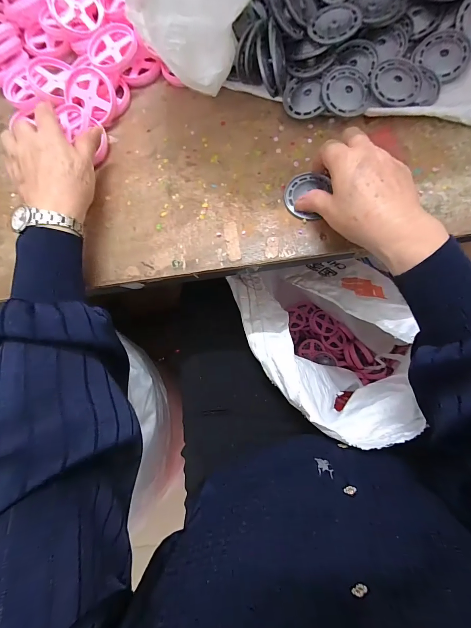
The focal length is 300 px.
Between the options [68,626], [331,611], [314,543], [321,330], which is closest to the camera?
[68,626]

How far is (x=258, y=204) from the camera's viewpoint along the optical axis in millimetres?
346

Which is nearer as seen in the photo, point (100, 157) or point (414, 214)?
point (414, 214)

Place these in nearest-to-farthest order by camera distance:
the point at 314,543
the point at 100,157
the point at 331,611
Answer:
the point at 331,611 → the point at 314,543 → the point at 100,157

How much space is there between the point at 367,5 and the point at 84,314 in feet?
1.534

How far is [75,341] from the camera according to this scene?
0.267 metres

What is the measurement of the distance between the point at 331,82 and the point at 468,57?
16.1 cm

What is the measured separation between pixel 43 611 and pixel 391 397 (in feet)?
1.202

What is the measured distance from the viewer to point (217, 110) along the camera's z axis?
386 mm

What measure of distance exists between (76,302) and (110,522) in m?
0.195

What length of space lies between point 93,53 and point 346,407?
0.585 m

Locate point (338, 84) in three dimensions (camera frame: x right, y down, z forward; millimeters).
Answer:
(117, -263, 343)

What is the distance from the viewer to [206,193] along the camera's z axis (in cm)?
35.6

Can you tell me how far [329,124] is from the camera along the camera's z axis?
14.32 inches

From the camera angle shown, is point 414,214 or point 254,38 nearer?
point 414,214

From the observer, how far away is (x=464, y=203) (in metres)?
0.322

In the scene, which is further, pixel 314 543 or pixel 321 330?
pixel 321 330

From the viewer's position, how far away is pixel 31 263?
0.911ft

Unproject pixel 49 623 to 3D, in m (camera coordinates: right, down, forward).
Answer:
(-0.099, 0.165, 0.160)

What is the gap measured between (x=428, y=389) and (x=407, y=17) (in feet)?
1.443

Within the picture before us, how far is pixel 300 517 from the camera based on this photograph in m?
0.267

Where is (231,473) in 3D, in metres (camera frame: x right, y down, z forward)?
(-0.004, 0.185, 0.348)

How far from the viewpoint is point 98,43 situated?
15.14 inches
